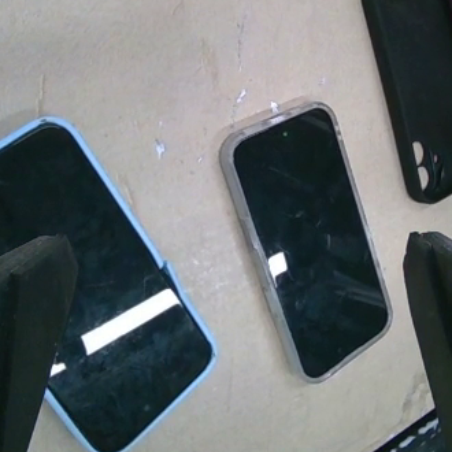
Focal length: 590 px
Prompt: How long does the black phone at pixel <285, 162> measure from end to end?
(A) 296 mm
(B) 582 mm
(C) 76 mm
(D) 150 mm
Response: D

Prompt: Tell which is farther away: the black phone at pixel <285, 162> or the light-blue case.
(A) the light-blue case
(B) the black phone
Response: B

